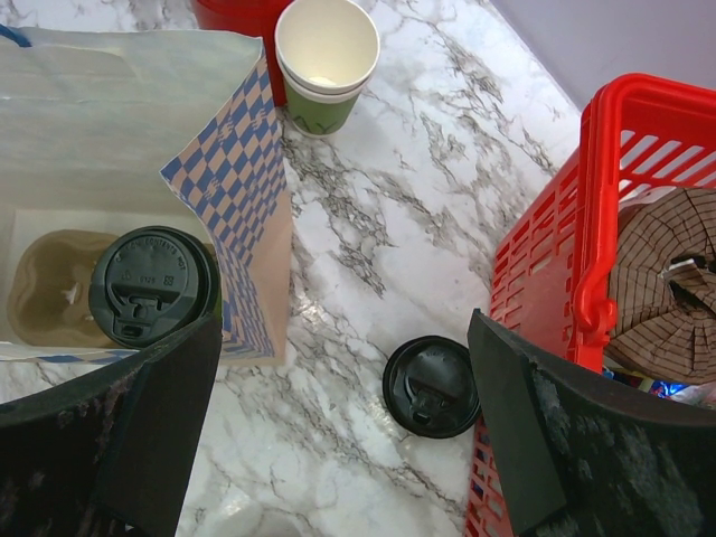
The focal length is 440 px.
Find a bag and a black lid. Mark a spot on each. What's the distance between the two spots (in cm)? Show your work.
Bag: at (101, 109), depth: about 23.8 cm
Black lid: at (429, 383), depth: about 41.2 cm
Gap across the image: about 28.3 cm
Depth gap = 41.2 - 23.8 = 17.4 cm
Distance = sqrt(gap across the image^2 + depth gap^2) = sqrt(28.3^2 + 17.4^2) = 33.2 cm
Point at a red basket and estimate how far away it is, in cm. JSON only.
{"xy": [647, 137], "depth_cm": 28.1}
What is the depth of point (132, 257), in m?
0.307
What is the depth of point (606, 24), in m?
0.452
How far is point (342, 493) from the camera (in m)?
0.409
